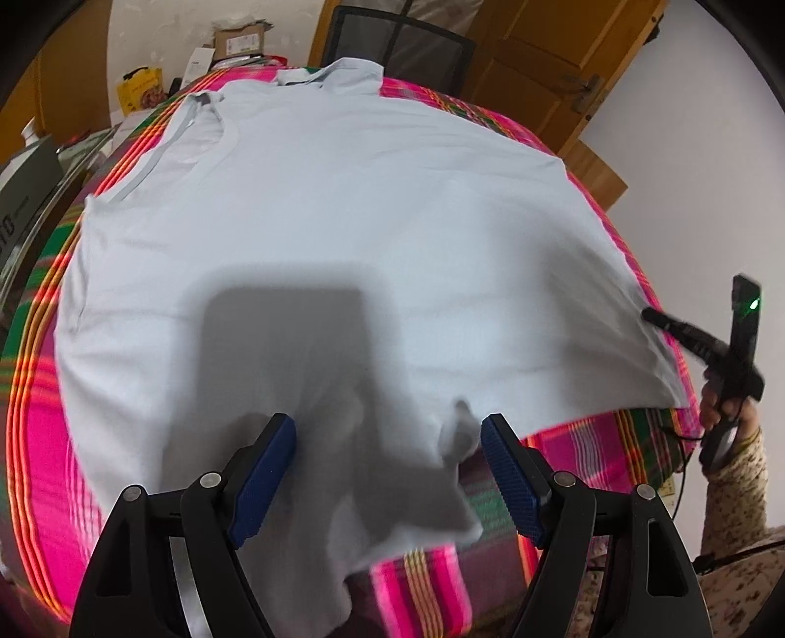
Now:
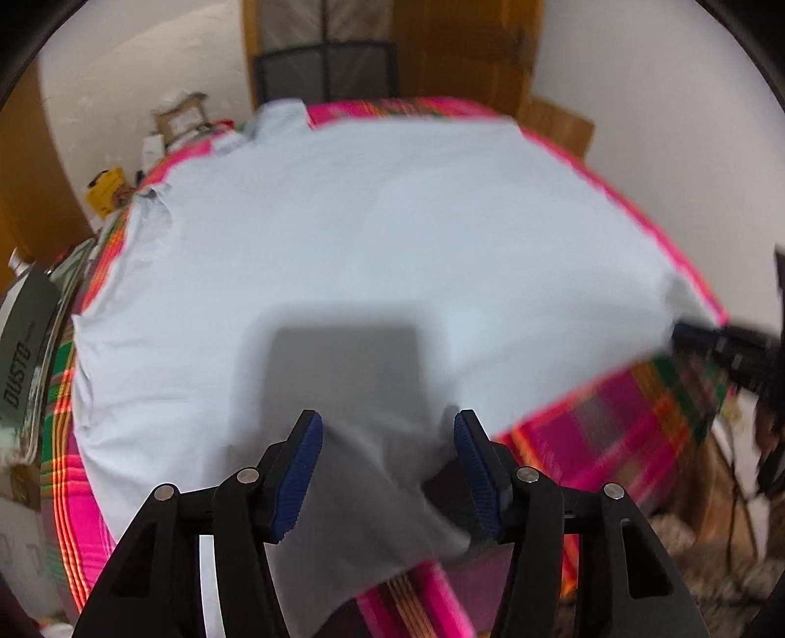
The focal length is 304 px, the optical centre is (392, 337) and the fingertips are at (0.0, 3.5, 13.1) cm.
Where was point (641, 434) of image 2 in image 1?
[616, 470]
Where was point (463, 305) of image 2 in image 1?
[485, 317]
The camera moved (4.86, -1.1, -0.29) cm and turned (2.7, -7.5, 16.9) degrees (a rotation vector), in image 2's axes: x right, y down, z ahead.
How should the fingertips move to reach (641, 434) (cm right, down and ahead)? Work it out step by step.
Same point in image 1: (616, 470)
Lens distortion: too large to triangulate
Depth by eye ≈ 13.8 cm
Right of the camera ≈ 15.9 cm
Down from the camera ≈ 6.2 cm
From the fingertips = (right, down, depth) − fingertips = (15.9, 6.2, 13.8) − (0.0, 3.5, 13.1) = (15.9, 2.7, 0.7) cm
Between the fingers? no
